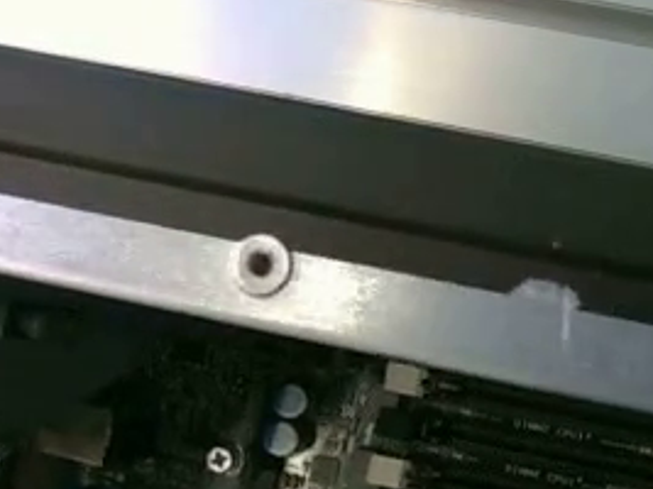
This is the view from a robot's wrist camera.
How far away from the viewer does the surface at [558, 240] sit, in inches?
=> That's 2.9 inches.
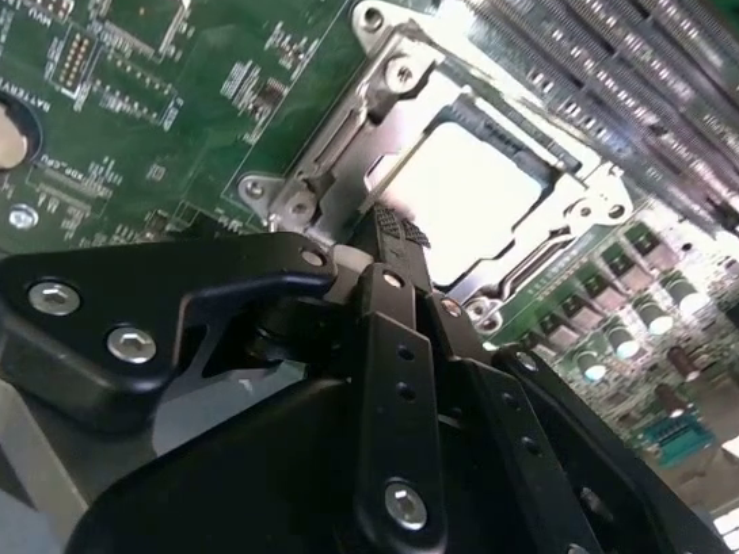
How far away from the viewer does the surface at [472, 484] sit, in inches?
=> That's 3.2 inches.
